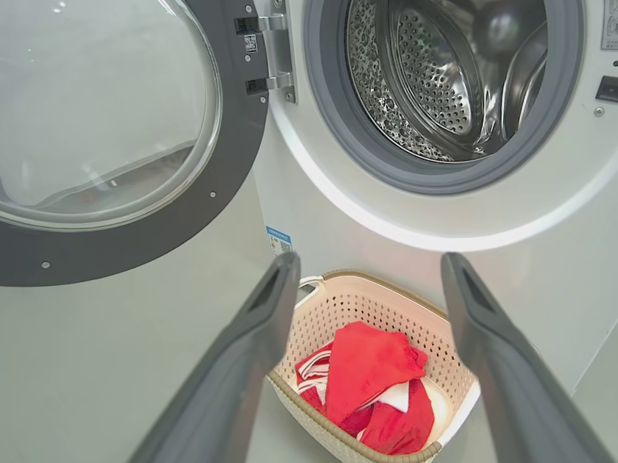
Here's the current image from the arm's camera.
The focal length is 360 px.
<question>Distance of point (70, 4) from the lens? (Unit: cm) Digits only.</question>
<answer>31.5</answer>
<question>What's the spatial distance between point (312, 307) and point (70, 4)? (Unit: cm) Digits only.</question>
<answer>43.8</answer>
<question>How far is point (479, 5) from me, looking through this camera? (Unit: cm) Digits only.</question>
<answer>58.0</answer>
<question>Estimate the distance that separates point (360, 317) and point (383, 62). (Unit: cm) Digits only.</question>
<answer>50.2</answer>
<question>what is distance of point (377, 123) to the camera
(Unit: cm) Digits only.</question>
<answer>54.5</answer>
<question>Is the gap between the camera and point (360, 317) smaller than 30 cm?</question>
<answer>no</answer>
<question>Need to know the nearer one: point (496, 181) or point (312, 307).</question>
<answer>point (496, 181)</answer>
